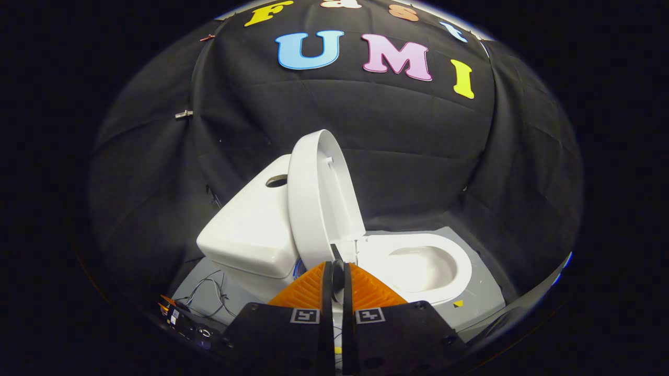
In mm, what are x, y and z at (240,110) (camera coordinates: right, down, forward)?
(-470, -463, 624)

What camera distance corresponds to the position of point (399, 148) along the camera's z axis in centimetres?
78.7

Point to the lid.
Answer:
(319, 199)

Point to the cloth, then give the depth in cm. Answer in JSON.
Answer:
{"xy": [418, 136], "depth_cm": 75.2}

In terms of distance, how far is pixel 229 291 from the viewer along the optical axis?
449 mm

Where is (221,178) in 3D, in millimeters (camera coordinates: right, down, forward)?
(-681, -106, 821)

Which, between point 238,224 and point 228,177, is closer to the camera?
point 238,224

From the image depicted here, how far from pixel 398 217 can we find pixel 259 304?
108.7 centimetres

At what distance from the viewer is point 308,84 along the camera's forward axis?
23.06 inches

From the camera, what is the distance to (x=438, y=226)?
1092 mm

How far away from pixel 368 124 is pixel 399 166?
30.2 centimetres

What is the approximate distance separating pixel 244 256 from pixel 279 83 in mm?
789

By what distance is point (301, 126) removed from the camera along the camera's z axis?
2.295ft

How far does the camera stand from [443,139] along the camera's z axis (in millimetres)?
762

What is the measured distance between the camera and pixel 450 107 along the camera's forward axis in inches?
25.54

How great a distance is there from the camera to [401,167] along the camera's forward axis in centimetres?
85.2

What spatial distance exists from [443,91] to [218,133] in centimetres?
119.9

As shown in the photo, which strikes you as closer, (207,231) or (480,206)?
(207,231)

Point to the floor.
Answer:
(485, 297)

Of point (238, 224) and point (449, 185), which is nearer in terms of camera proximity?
point (238, 224)
